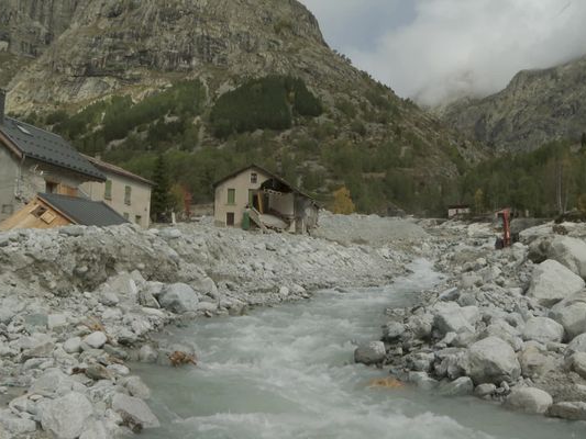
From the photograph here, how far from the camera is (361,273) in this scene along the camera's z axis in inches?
1411

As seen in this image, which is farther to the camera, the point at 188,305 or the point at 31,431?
the point at 188,305

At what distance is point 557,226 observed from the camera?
5117cm

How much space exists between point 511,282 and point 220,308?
11.7 metres

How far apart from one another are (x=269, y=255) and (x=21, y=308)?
59.6 ft

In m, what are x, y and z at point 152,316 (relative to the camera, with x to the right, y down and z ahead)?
(-4.73, 3.27, 17.66)

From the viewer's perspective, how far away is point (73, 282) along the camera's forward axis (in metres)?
18.8

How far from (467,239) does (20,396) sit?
201 ft

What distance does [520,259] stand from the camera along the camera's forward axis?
2596cm

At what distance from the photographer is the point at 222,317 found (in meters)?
19.6

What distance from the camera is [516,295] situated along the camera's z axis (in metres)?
18.2

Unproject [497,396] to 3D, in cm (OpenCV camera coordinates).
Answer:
(447, 388, 1145)

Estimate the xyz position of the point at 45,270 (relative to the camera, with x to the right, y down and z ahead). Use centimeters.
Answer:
(-854, 177, 1817)

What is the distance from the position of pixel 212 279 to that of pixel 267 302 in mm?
3298

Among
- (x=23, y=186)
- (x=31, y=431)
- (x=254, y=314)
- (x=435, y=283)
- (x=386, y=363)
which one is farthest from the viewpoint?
(x=435, y=283)

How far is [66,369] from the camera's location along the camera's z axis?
1131 cm

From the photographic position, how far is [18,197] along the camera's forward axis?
1054 inches

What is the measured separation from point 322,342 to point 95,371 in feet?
24.6

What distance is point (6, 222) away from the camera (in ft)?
76.2

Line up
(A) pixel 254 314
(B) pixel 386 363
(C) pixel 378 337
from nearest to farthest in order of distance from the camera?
(B) pixel 386 363
(C) pixel 378 337
(A) pixel 254 314

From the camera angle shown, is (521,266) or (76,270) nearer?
(76,270)

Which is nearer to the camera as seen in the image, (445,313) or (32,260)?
(445,313)

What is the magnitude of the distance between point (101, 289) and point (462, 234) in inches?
2646
